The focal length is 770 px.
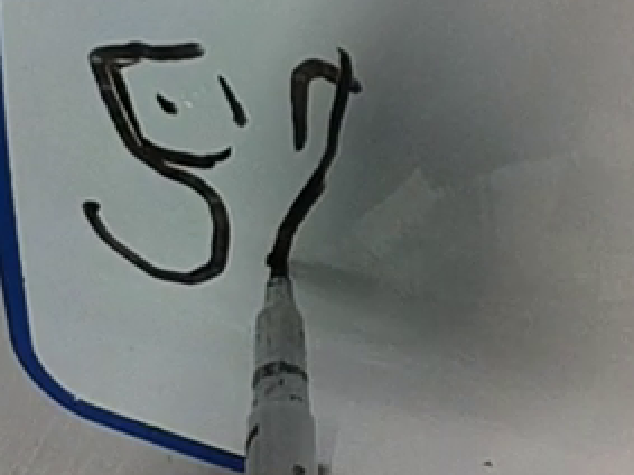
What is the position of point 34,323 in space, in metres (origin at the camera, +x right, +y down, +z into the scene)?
(-0.063, 0.020, 0.166)

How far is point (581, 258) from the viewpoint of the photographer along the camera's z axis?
0.123 m

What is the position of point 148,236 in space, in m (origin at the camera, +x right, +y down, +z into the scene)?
(-0.031, 0.000, 0.142)

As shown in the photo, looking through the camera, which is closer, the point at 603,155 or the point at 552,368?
the point at 603,155

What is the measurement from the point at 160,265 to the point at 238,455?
0.055m

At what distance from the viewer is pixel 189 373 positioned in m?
0.161

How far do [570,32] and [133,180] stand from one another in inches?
3.08

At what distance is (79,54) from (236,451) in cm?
9.8

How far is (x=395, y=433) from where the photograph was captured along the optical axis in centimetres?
15.8

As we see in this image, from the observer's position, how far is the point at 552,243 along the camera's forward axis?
123 millimetres

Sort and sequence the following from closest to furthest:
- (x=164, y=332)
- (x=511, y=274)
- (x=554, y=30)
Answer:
(x=554, y=30) < (x=511, y=274) < (x=164, y=332)

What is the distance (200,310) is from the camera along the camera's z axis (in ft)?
0.491

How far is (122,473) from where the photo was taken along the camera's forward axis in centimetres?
19.8

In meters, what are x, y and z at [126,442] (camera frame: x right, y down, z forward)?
(-0.051, 0.056, 0.201)

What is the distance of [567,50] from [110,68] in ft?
0.237

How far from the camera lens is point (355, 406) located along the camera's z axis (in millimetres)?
156

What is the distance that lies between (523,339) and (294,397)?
0.152 ft

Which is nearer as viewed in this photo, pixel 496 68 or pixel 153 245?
pixel 496 68

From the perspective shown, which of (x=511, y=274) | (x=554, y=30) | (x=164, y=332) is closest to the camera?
(x=554, y=30)

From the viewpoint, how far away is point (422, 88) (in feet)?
0.368

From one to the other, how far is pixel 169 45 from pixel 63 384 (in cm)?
9.5

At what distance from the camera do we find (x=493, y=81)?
0.109 metres
